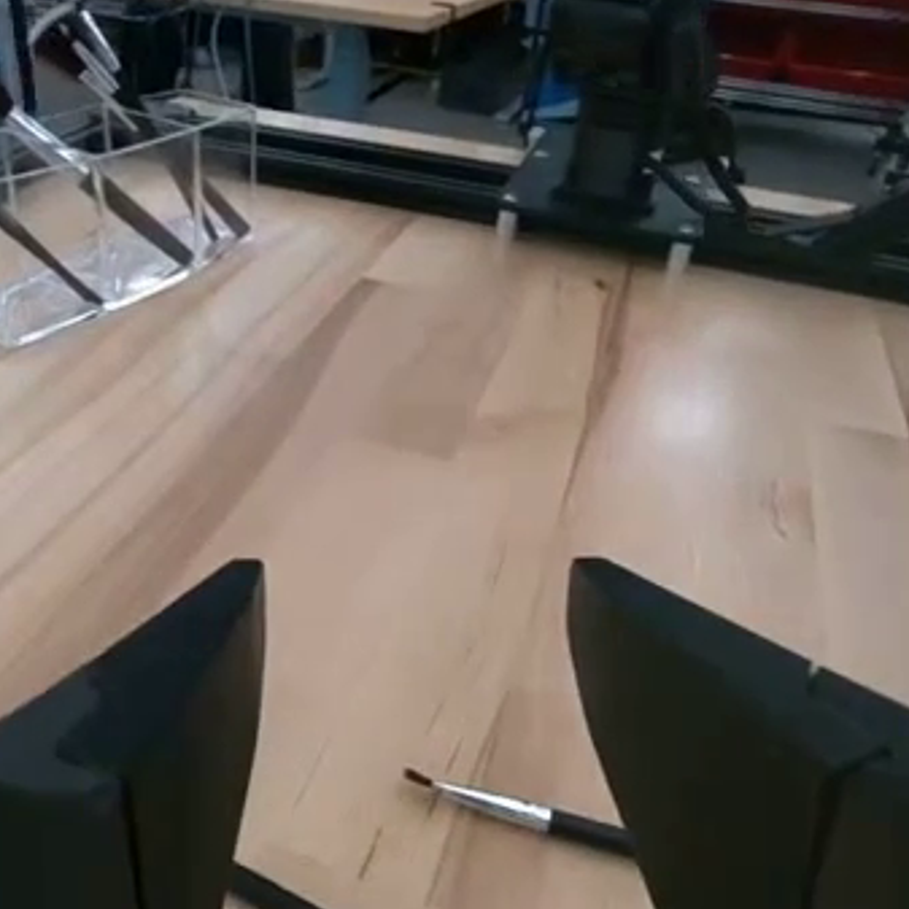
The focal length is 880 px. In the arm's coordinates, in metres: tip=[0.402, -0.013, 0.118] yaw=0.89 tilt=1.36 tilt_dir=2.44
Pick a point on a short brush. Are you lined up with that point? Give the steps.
Short brush: at (513, 810)
Where the gripper would land if lowered straight down: below the picture
Gap right in the picture ≈ 0.045 m
Gap up in the picture ≈ 0.060 m
Picture right, in the arm's axes = (cos(yaw), sin(yaw)) = (cos(0.89), sin(0.89)) = (0.629, 0.777)
Picture up, in the arm's axes = (-sin(yaw), cos(yaw)) = (-0.777, 0.629)
Move = gap right × picture right + gap up × picture up = 0.045 × (0.629, 0.777) + 0.060 × (-0.777, 0.629) = (-0.018, 0.073) m
New position = tip + move = (0.402, -0.013) + (-0.018, 0.073) = (0.384, 0.060) m
Length of the move = √((-0.018)² + 0.073²) = 0.075 m
Lined up (within 0.02 m)? 0.075 ≥ 0.02, so no
